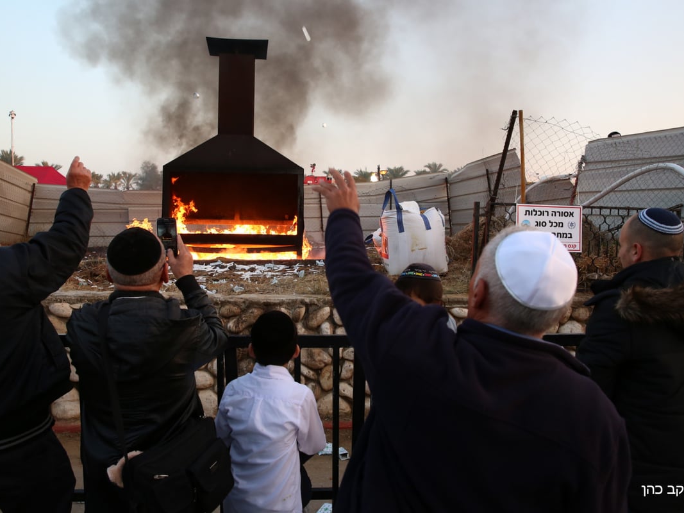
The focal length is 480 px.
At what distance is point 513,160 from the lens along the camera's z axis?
27.7ft

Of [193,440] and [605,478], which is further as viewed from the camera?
[193,440]

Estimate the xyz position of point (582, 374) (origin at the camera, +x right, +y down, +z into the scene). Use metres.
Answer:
(0.57, 0.28, 1.16)

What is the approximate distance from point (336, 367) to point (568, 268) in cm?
150

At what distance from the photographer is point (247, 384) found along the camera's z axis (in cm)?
197

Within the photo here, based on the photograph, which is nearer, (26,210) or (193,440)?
(193,440)

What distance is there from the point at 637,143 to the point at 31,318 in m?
8.11

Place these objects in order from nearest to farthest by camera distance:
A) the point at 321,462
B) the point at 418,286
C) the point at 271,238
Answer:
the point at 418,286
the point at 321,462
the point at 271,238

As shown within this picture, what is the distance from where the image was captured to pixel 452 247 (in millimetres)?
6713

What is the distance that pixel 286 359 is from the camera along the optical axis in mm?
2000

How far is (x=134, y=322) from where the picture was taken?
1.62 m

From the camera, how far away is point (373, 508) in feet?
3.67

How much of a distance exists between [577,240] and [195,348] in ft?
13.2

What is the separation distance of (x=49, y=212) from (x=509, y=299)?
34.8ft

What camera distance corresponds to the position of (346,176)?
4.83 feet

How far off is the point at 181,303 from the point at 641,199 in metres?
6.61

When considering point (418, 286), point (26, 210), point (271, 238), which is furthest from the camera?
point (26, 210)

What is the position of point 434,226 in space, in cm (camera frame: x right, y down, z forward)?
(104, -34, 541)

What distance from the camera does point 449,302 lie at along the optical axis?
467cm

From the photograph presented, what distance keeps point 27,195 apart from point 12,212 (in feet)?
2.20

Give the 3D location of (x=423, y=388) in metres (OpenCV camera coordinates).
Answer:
(0.17, 0.28, 1.02)

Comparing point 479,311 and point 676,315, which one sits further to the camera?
point 676,315

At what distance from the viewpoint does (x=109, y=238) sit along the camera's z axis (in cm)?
983
